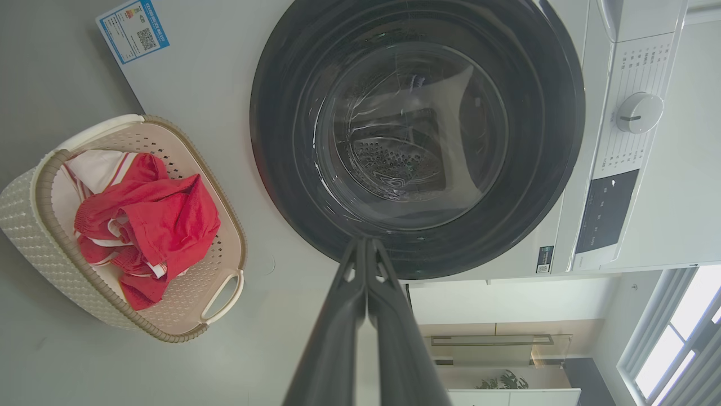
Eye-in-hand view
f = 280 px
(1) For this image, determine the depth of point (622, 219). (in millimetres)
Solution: ~375 millimeters
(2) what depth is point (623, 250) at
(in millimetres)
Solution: ~406 millimeters
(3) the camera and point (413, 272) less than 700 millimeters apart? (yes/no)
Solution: Yes
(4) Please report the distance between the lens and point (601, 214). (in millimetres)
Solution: ~370 millimeters
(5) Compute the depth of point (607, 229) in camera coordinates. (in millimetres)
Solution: ~385 millimeters
